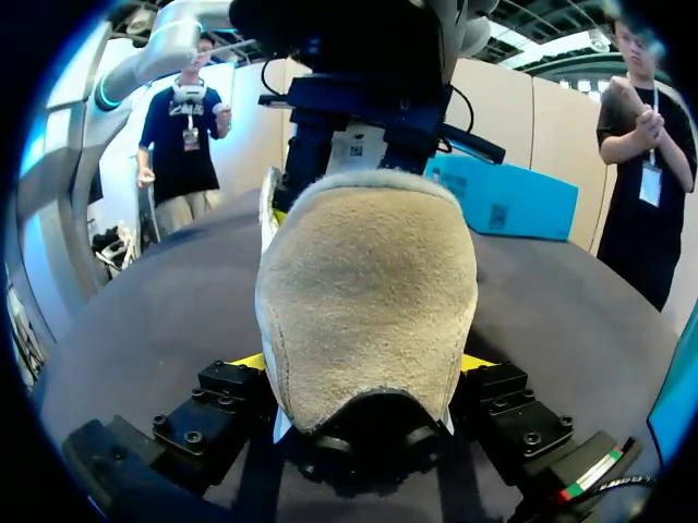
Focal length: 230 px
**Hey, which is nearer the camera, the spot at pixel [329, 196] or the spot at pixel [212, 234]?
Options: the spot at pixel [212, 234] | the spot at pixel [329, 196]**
the spot at pixel [329, 196]

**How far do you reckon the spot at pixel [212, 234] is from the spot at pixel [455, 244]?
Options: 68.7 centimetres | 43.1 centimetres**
43.1 centimetres

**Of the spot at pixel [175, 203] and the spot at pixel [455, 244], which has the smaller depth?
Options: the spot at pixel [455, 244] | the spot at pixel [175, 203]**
the spot at pixel [455, 244]

